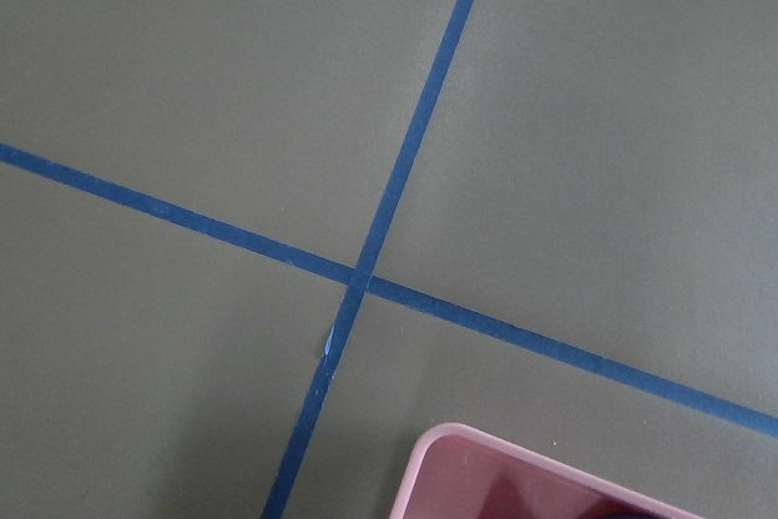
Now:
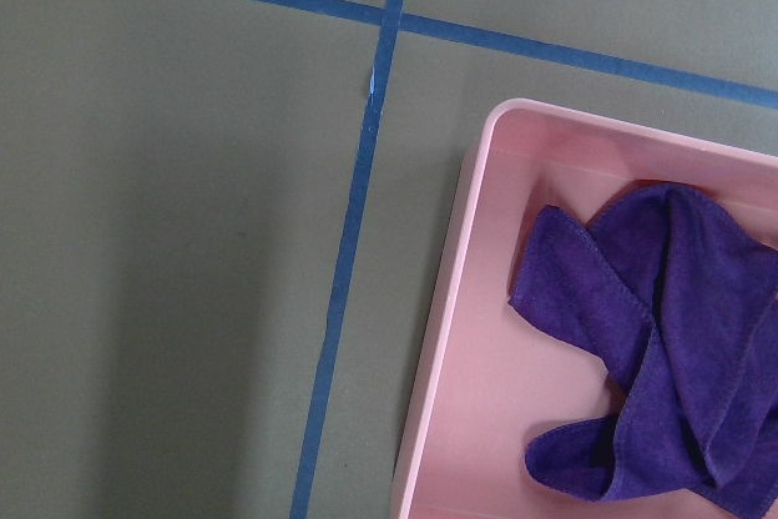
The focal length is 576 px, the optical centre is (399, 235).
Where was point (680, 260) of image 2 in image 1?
out of view
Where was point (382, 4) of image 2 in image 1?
[353, 264]
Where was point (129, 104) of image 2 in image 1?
[69, 327]
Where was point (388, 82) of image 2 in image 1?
[345, 345]
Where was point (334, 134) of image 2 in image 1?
[277, 393]
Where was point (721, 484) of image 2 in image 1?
out of view
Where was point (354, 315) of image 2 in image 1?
out of view
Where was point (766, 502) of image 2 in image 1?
out of view
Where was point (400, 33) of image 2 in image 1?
[367, 295]
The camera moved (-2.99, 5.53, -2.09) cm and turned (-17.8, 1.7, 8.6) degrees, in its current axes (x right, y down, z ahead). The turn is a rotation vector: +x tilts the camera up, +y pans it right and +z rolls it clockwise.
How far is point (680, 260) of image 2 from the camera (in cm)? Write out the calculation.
Same point in image 1: out of view, so can't triangulate
Depth ≈ 33.8 cm
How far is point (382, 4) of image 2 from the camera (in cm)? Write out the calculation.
Same point in image 1: (353, 264)
Lens distortion: small
With the camera's turn undone = (353, 264) rotated by (17.8, -1.7, -8.6) degrees = (325, 90)
Disparity in y = 90 - 4 = 86 px
Pixels from centre = 90 - 235 = -145 px
Depth = (focal length · move down - pixels from centre · move ahead) / disparity = (576 · 5.53 - (-145) · (-2.09)) / 86 = (3185.28 - 303.05) / 86 = 2882.23 / 86 = 33.5 cm
